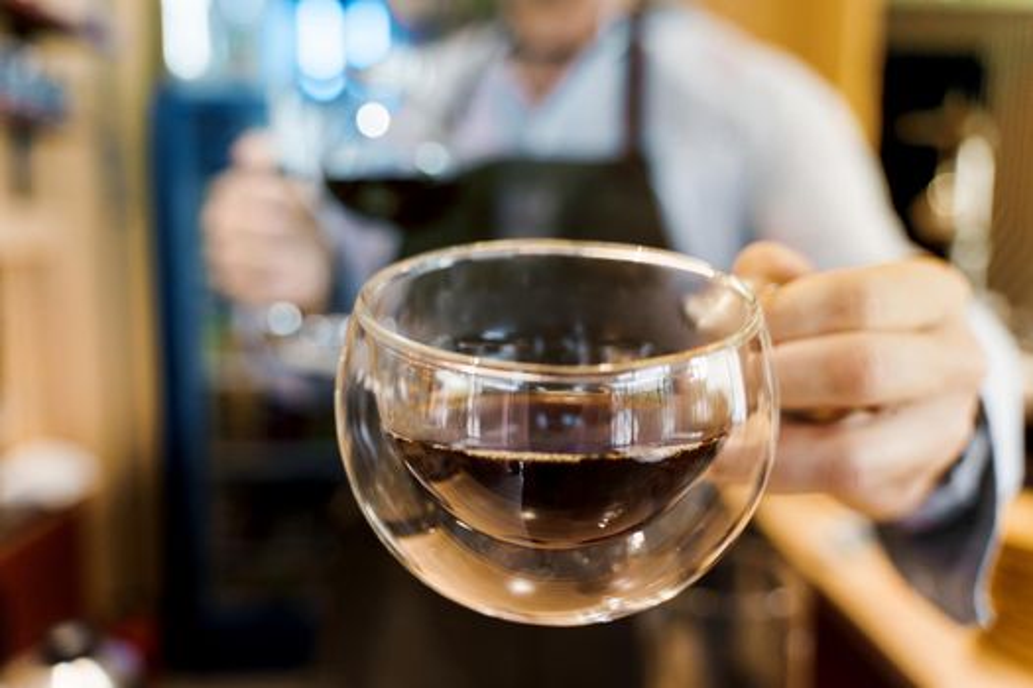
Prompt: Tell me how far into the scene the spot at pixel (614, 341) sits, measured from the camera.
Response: 36.3 cm.

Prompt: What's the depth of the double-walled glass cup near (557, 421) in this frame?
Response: 29.4 cm.

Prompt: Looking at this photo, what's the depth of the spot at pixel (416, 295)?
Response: 34.4 cm.

